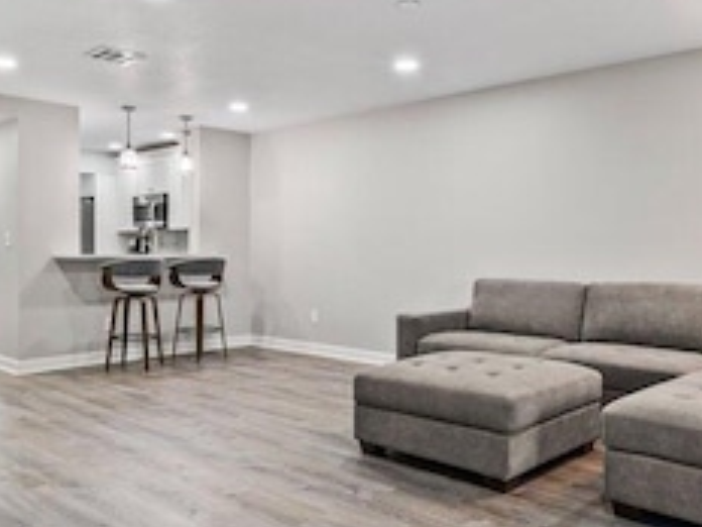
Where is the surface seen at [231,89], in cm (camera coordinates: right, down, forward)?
(-99, -146, 590)

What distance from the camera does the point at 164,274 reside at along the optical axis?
7196 millimetres

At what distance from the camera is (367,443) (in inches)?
149

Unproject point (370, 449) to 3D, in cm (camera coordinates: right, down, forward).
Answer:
(12, 102, 385)

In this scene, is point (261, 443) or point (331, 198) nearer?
point (261, 443)

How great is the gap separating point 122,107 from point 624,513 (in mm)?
5620

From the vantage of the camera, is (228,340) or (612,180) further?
(228,340)

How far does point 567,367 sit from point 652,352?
90 cm

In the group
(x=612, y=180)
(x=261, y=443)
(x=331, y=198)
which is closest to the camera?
(x=261, y=443)

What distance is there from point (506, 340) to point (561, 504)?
1.84 m

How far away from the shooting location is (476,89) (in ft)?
19.6

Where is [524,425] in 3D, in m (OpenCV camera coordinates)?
(0.82, 0.76, 3.28)

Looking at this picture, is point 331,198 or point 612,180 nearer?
point 612,180

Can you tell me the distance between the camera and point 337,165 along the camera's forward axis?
722 centimetres

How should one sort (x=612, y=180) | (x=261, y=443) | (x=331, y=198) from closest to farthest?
(x=261, y=443) → (x=612, y=180) → (x=331, y=198)

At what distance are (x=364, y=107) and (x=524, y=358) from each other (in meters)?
3.48

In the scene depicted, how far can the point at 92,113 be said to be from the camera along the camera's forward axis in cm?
712

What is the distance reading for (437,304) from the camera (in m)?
6.41

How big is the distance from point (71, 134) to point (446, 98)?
11.6 feet

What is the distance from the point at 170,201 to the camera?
31.5 ft

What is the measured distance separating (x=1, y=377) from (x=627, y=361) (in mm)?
5170

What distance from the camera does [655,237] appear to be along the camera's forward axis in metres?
4.97

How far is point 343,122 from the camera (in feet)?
23.4
